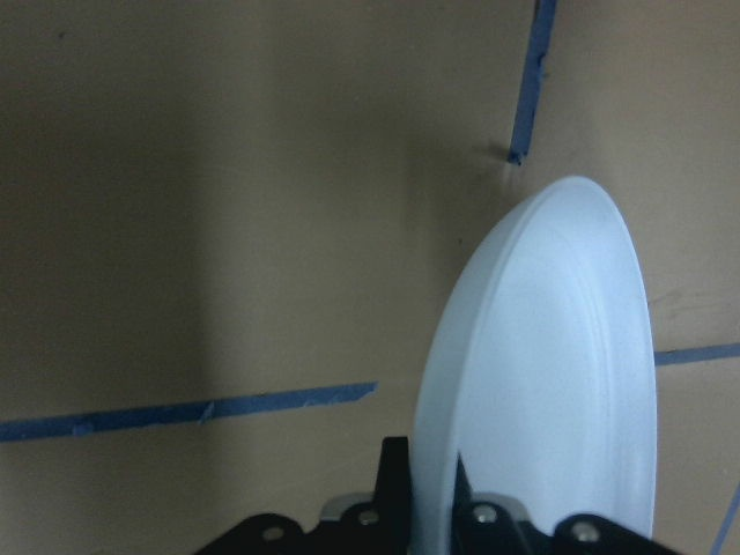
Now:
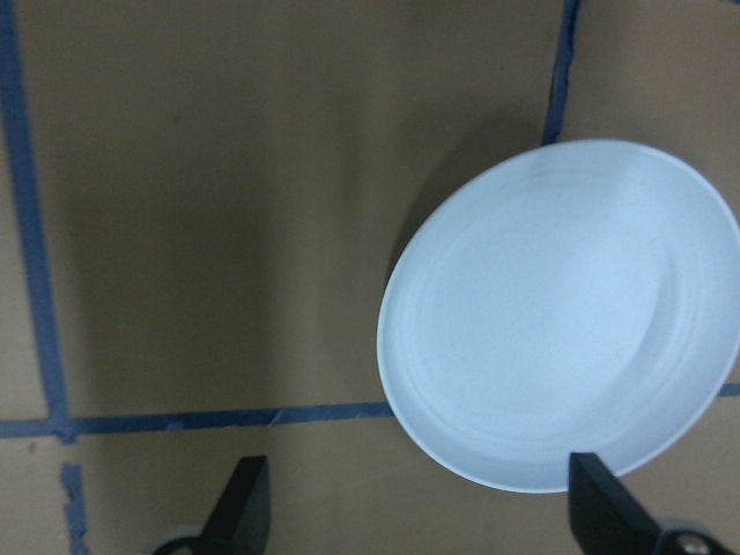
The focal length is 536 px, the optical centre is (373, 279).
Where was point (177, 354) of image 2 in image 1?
[76, 344]
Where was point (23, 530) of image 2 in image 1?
out of view
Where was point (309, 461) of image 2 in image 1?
[251, 458]
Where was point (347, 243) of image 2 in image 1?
[282, 203]
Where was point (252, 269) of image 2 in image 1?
[164, 238]
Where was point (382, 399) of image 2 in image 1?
[334, 383]
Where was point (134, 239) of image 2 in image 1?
[3, 204]
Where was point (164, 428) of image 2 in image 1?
[70, 431]
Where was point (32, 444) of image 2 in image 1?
out of view
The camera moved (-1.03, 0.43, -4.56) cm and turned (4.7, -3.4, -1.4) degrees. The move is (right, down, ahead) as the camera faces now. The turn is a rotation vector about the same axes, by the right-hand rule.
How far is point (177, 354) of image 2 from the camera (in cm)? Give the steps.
In image 1: (76, 344)
Lens distortion: small
With the camera's turn undone = (76, 344) rotated by (-4.7, 3.4, 1.4) degrees = (111, 380)
Shift in x = 111 - 177 = -66 px
Pixels from centre = 111 - 373 = -262 px
Depth = (focal length · move right - pixels from centre · move ahead) / shift = (536 · (-1.03) - (-262) · (-4.56)) / (-66) = (-552.08 - 1194.72) / (-66) = -1746.8 / (-66) = 26.5 cm
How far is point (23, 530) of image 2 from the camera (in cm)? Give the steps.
In image 1: out of view, so can't triangulate
Estimated depth ≈ 27.4 cm
